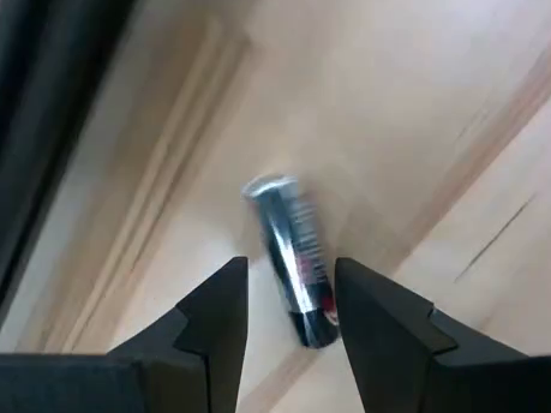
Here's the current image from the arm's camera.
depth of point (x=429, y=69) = 8.9 cm.
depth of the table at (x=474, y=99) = 9.1 cm.
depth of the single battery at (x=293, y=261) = 10.2 cm.
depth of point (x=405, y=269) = 10.7 cm.
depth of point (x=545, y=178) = 9.6 cm.
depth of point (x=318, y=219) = 10.3 cm.
